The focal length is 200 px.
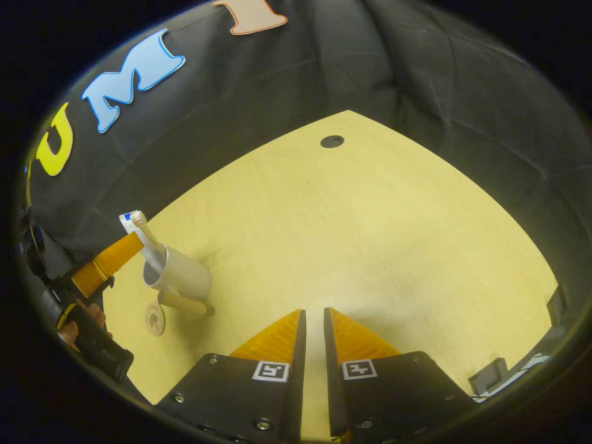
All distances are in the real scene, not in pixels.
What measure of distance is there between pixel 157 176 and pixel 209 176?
170 mm

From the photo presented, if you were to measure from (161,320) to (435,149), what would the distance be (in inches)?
33.54

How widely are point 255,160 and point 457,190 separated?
45.3 cm

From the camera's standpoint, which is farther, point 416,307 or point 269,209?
point 269,209

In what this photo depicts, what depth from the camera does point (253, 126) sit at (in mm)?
509

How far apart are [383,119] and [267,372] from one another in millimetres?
809

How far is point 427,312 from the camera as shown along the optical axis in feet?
0.553

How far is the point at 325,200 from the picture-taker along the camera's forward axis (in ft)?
1.058

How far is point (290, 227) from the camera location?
12.31 inches

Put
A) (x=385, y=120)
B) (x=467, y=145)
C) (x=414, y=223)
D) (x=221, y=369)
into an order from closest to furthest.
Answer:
1. (x=221, y=369)
2. (x=414, y=223)
3. (x=467, y=145)
4. (x=385, y=120)

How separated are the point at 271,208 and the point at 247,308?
0.193m

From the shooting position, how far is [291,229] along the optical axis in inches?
12.18

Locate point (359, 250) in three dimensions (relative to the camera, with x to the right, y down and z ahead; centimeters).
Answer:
(8.2, 4.0, 24.8)

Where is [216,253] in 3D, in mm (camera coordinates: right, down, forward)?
(-141, 60, 335)

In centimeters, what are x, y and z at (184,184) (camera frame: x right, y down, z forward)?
(-33.9, -13.8, 54.4)

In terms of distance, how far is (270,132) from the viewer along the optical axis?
21.44 inches

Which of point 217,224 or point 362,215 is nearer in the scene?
point 362,215

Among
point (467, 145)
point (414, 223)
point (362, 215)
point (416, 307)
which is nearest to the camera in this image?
point (416, 307)

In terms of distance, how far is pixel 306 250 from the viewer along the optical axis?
277 millimetres

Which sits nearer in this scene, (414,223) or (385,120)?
(414,223)

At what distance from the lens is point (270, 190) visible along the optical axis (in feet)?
1.275

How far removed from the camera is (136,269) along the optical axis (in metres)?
0.398

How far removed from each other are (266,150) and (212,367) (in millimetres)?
541
